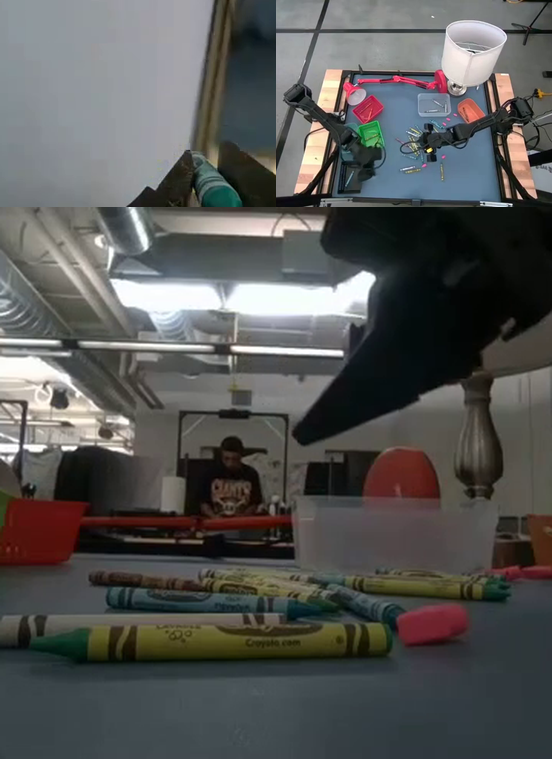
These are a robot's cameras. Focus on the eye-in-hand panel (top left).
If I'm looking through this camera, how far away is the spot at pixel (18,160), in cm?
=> 19.1
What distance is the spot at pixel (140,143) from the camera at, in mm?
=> 235
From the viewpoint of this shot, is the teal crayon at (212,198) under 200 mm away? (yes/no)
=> Yes.
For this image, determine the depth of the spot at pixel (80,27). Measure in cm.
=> 20.3
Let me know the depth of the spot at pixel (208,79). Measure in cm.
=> 26.4
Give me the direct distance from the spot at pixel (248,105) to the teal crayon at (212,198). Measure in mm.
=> 456
